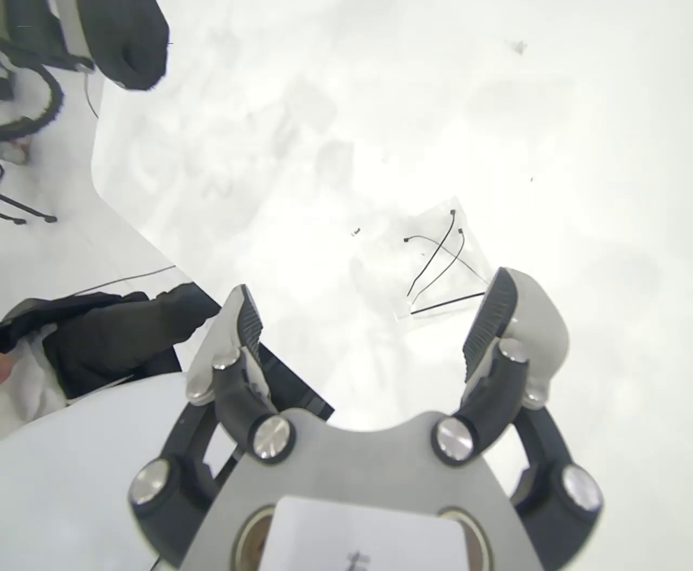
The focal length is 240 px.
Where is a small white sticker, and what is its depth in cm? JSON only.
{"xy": [361, 540], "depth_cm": 4.4}
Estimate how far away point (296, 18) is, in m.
0.259
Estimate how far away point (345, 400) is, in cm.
30.1
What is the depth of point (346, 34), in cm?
24.4
